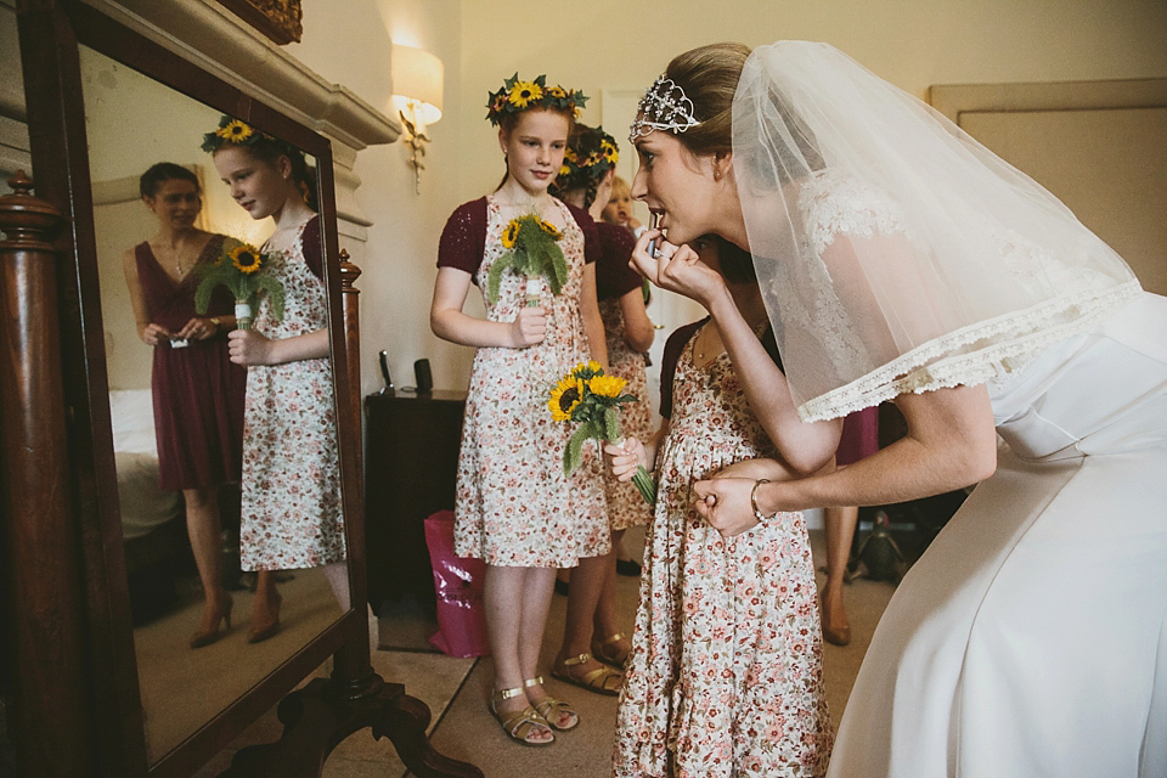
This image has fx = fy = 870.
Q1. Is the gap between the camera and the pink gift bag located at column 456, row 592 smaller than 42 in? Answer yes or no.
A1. no

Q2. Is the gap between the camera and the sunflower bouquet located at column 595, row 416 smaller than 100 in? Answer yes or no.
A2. yes

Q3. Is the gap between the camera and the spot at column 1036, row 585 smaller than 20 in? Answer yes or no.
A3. no

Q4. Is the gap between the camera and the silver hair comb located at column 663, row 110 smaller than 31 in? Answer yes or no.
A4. no

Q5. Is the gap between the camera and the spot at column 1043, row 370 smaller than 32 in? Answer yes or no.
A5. no

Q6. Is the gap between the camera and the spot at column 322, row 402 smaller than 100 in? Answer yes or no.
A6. yes

